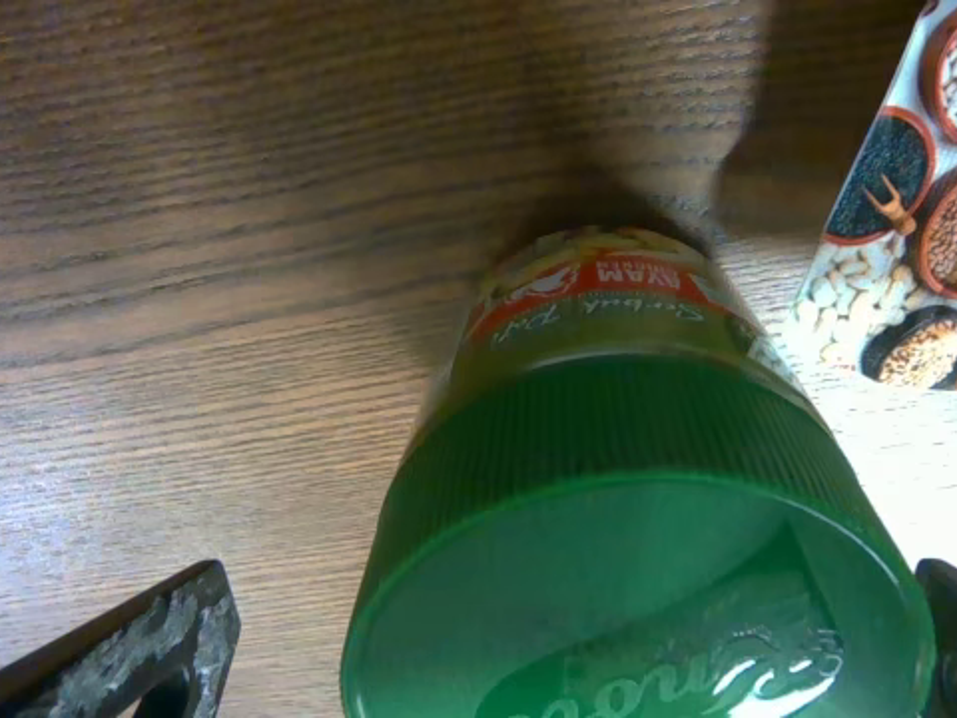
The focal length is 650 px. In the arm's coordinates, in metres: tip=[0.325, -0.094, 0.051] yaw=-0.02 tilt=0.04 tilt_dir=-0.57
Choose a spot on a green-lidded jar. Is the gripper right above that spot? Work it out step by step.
Green-lidded jar: pixel (635, 565)
Spot straight below the gripper: (566, 391)
Gap right in the picture ≈ 0.005 m
Gap up in the picture ≈ 0.027 m, ignoring height (the point only appears below the landing spot because of the viewpoint)
Picture right, in the arm's axes = (cos(yaw), sin(yaw)) = (cos(-0.02), sin(-0.02)) = (1.000, -0.020)
Picture up, in the arm's axes = (-sin(yaw), cos(yaw)) = (0.020, 1.000)
Move = gap right × picture right + gap up × picture up = 0.005 × (1.000, -0.020) + 0.027 × (0.020, 1.000) = (0.006, 0.027) m
Target = tip + move = (0.325, -0.094) + (0.006, 0.027) = (0.331, -0.067) m
Length of the move = √(0.006² + 0.027²) = 0.028 m
Lined up (within 0.02 m)? 0.028 ≥ 0.02, so no
